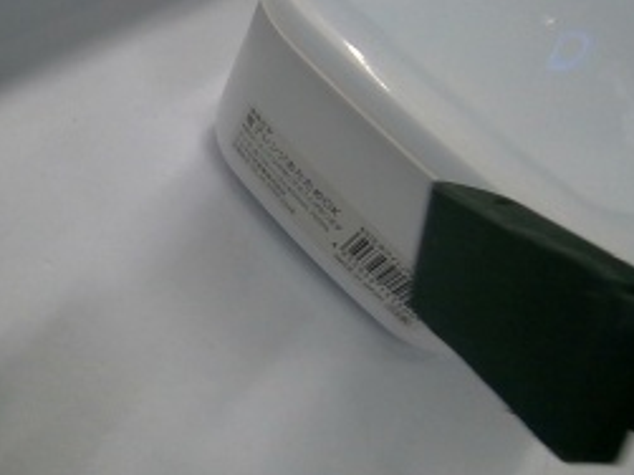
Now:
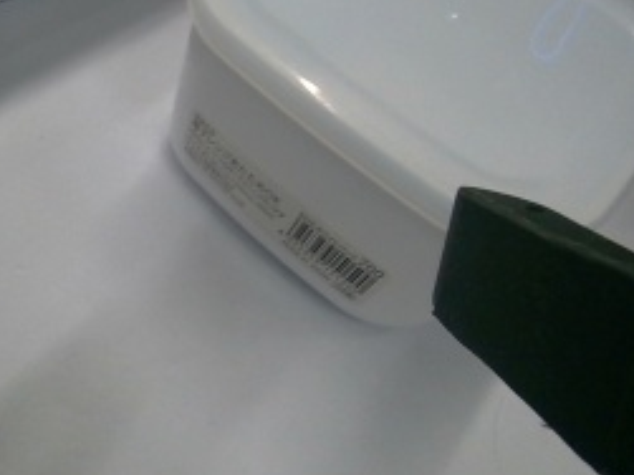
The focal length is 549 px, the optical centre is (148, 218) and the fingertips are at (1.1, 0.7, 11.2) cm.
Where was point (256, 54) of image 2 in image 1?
[333, 45]
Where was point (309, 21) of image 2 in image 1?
[387, 10]
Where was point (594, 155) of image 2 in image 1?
out of view
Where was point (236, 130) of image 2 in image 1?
[295, 127]
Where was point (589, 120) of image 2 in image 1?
out of view
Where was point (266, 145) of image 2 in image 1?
[330, 149]
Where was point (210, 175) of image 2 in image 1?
[260, 176]
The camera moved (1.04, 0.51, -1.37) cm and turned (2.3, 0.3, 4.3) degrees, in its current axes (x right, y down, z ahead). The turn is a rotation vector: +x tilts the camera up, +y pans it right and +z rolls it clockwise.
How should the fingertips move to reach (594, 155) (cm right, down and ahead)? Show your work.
Match in image 1: out of view, so can't triangulate
Estimated depth ~ 12.6 cm
Right of the camera ~ 10.4 cm
Down from the camera ~ -1.5 cm
Offset = (right, down, depth) - fingertips = (10.4, -1.5, 12.6) - (1.1, 0.7, 11.2) = (9.3, -2.2, 1.4) cm
Is that point where the fingertips would close? no
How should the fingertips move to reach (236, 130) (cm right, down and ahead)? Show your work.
Match in image 1: (295, 127)
Lens distortion: small
With the camera's turn undone = (295, 127) rotated by (-2.3, -0.3, -4.3) degrees = (285, 139)
Parallax in x = 285 - 236 = 49 px
Pixels from centre = 285 - 148 = 137 px
Depth = (focal length * move right - pixels from centre * move ahead) / parallax = (549 * 1.04 - 137 * (-1.37)) / 49 = (570.96 - (-187.69)) / 49 = 758.65 / 49 = 15.5 cm
Right of the camera = (x - centre x) * depth / focal length = (236 - 148) * 15.5 / 549 = 2.5 cm
Down from the camera = (y - centre y) * depth / focal length = (130 - 218) * 15.5 / 549 = -2.5 cm
Offset = (right, down, depth) - fingertips = (2.5, -2.5, 15.5) - (1.1, 0.7, 11.2) = (1.4, -3.2, 4.3) cm
Is that point where the fingertips would close? no
